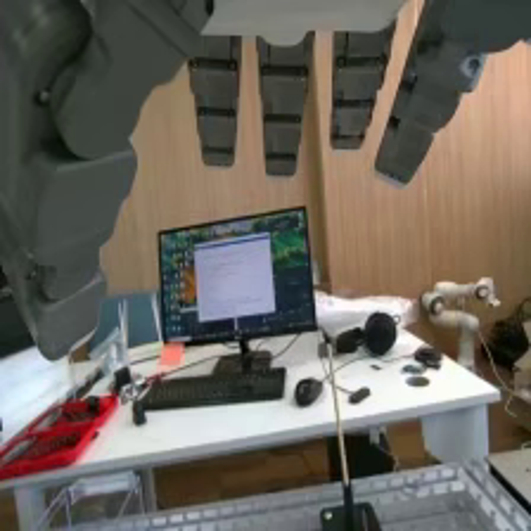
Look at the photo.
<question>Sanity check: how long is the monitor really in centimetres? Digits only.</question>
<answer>51.8</answer>
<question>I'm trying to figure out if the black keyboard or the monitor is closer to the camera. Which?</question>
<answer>black keyboard</answer>
